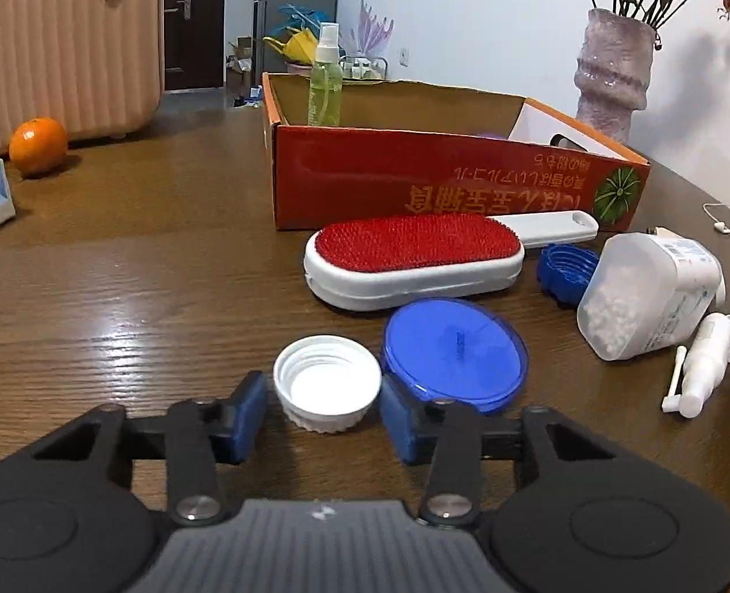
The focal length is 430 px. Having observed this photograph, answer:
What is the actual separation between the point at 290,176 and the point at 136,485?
0.19 metres

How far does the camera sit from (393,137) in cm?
24.8

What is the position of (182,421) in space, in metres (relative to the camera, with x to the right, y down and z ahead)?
(-0.040, 0.028, 0.086)

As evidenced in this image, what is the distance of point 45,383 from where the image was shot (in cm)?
15.0

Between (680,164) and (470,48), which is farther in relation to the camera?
(470,48)

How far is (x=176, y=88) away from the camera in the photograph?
12.927ft

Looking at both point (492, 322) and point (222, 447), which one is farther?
point (492, 322)

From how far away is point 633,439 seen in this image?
168mm

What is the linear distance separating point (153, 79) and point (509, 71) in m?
1.10

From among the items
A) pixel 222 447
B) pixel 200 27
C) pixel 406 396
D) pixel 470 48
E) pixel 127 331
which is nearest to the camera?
pixel 222 447

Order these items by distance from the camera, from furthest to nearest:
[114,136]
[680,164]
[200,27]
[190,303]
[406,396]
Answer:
[200,27]
[680,164]
[114,136]
[190,303]
[406,396]

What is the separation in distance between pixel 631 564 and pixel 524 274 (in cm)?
24.2

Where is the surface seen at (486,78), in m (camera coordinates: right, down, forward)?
(0.411, -0.702, 1.237)

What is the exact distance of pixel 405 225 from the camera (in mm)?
238

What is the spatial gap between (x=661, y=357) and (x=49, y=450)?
28.8 centimetres

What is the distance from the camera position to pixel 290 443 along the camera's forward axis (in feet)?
0.50

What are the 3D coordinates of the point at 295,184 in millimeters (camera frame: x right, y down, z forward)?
(-42, -68, 254)

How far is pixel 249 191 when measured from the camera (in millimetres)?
319

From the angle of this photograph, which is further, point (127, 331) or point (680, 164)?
point (680, 164)

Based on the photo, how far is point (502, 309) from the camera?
235 millimetres

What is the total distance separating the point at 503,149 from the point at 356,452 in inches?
8.60

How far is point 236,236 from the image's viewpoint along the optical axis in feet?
0.87

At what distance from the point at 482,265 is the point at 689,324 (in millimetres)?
140
